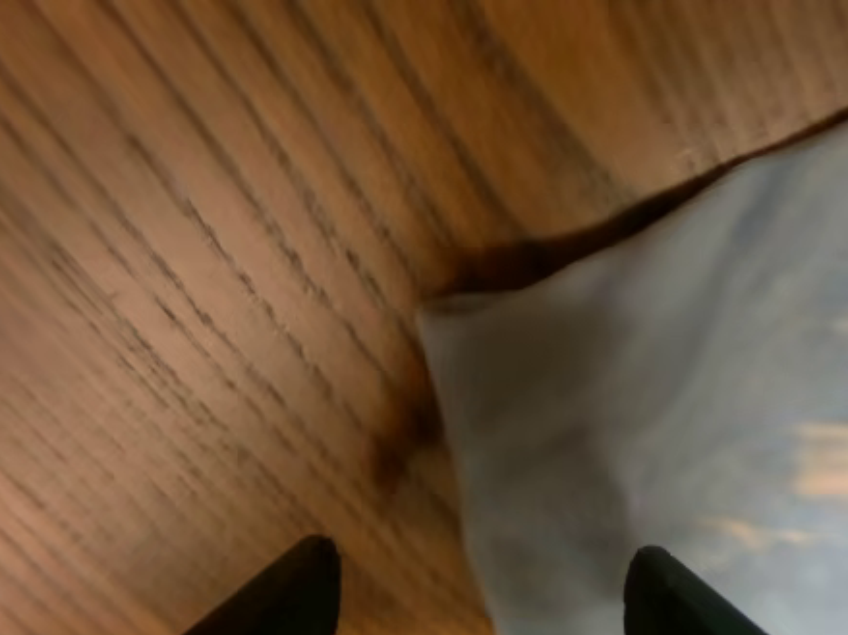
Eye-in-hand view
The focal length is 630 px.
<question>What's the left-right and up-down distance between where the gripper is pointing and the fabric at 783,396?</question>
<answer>4.8 centimetres right and 2.2 centimetres up should do it.</answer>
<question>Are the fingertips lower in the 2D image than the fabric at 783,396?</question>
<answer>Yes.</answer>
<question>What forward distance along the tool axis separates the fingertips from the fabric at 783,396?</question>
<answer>1.5 centimetres or so.</answer>
